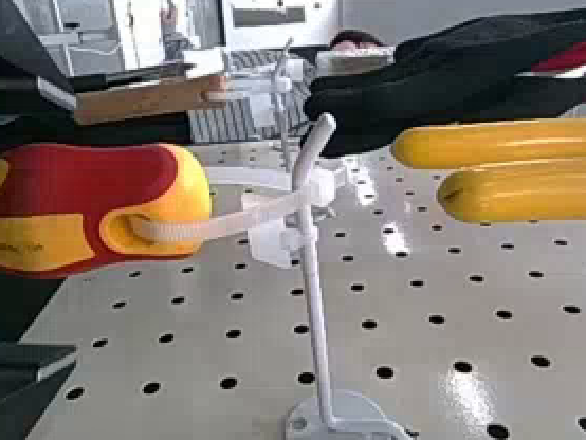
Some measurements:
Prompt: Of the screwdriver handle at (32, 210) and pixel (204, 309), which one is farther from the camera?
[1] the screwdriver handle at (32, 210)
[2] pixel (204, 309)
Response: 2

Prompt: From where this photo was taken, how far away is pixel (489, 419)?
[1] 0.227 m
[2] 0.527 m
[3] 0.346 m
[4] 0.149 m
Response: 4

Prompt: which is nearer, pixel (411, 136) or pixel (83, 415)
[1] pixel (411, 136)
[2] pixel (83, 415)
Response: 1

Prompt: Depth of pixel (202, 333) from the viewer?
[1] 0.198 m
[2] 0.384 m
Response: 1

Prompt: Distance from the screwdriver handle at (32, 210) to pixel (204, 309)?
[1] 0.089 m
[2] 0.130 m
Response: 2

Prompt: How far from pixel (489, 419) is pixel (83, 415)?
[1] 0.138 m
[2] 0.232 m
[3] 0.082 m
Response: 1

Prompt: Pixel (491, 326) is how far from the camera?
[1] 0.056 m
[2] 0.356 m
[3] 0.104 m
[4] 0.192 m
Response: 4

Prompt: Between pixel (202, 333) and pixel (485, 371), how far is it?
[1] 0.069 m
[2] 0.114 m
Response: 2

